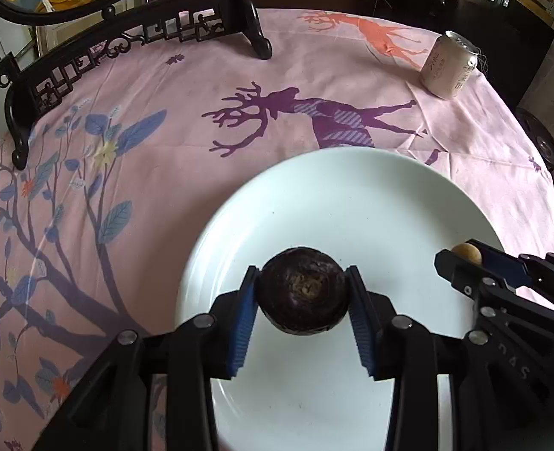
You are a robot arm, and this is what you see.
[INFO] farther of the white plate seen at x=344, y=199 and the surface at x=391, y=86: the surface at x=391, y=86
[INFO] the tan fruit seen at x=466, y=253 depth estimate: 13 cm
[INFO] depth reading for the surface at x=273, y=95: 25 cm
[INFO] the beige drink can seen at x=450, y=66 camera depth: 23 cm
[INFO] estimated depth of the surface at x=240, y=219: 17 cm
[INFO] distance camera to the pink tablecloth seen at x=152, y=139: 22 cm
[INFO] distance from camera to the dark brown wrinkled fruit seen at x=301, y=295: 10 cm
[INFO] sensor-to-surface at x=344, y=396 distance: 15 cm
